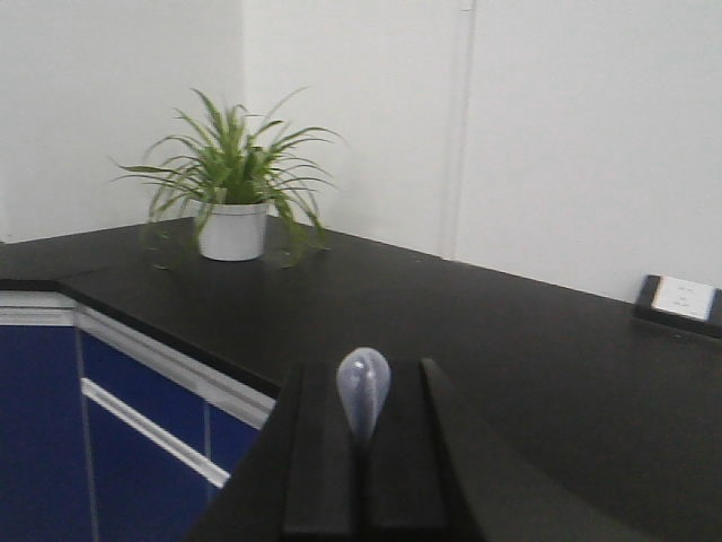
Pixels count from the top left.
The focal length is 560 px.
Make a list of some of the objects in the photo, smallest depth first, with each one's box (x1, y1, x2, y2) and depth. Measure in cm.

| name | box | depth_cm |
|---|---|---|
| white power outlet | [652, 277, 716, 321] | 101.0 |
| blue cabinet | [0, 325, 93, 542] | 112.9 |
| potted green plant | [120, 89, 335, 262] | 116.5 |

